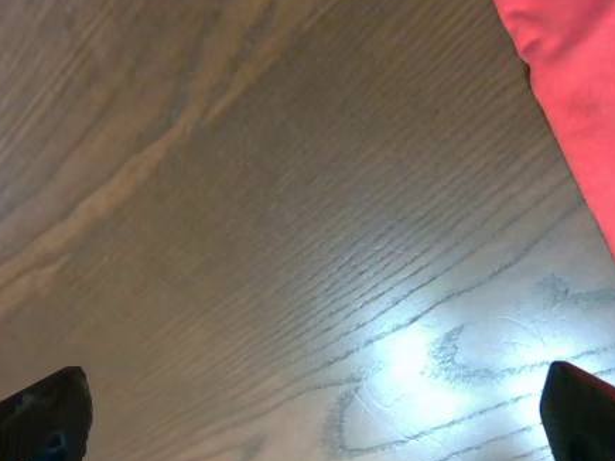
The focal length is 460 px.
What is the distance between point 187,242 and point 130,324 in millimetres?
80

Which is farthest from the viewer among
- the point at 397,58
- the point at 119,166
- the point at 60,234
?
the point at 60,234

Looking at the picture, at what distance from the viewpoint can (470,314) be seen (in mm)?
255

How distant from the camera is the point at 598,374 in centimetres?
24.5

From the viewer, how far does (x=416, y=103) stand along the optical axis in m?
0.23

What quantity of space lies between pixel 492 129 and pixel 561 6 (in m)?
0.06

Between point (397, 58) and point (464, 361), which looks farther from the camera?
point (464, 361)

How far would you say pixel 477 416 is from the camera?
270 mm

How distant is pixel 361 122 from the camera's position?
0.24 metres

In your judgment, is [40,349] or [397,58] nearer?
[397,58]

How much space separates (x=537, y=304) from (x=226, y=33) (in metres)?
0.22

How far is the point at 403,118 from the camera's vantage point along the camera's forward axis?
0.778 ft

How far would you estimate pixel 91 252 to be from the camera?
31.1 cm

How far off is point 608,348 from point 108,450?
355 mm

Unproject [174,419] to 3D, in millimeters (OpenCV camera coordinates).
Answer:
(-96, 137, 332)

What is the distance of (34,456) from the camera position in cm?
8.1

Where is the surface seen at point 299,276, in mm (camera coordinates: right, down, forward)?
(-5, 28, 276)

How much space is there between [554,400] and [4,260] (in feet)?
1.19

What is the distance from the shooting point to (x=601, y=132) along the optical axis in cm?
21.3

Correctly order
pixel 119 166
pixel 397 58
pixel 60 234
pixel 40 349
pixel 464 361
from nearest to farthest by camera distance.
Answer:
pixel 397 58
pixel 464 361
pixel 119 166
pixel 60 234
pixel 40 349

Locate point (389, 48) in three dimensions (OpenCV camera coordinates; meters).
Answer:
(0.041, -0.091, 0.230)

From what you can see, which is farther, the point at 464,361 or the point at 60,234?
the point at 60,234
